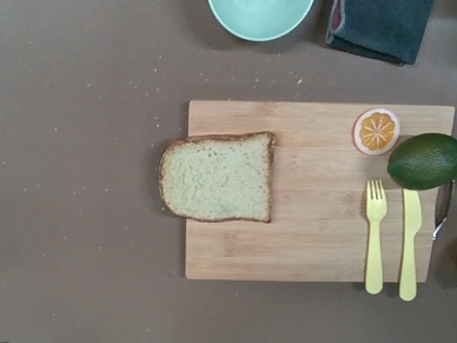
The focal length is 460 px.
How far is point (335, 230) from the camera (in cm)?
60.0
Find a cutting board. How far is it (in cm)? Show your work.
Position in the image: (312, 242)
Edge pixels: (317, 280), (321, 102)
Size in the image = √((321 − 317)² + (280 − 102)²) = 178 px
Real size ≈ 23.7 cm
Depth = focal length × real size ÷ size in the image = 460 × 23.7 ÷ 178 = 61.2 cm
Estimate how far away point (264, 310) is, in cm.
64.6
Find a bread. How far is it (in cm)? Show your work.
Position in the image: (216, 177)
Edge pixels: (159, 175), (271, 177)
Size in the image = √((271 − 159)² + (177 − 175)²) = 112 px
Real size ≈ 13.9 cm
Depth = focal length × real size ÷ size in the image = 460 × 13.9 ÷ 112 = 57.1 cm
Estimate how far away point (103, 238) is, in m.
0.624
